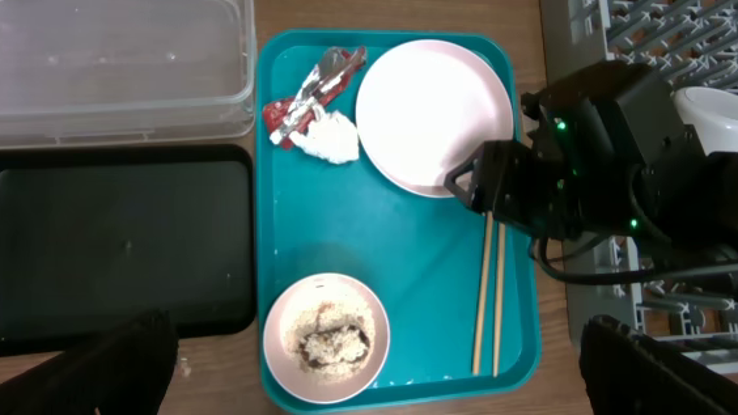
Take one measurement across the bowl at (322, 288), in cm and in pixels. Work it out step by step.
Physical size ≈ 12.1 cm
Edges: (263, 339), (389, 339)
Size in pixels = 389 − 263 = 126 px
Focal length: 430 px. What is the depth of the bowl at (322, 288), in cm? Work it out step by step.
Distance = focal length × physical size / size in pixels = 430 × 12.1 / 126 = 41.3 cm
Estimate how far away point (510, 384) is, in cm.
46.1
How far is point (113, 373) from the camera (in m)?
0.073
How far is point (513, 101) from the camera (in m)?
0.513
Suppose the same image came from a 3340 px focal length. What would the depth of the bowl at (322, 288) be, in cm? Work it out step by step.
Distance = focal length × physical size / size in pixels = 3340 × 12.1 / 126 = 320.7 cm
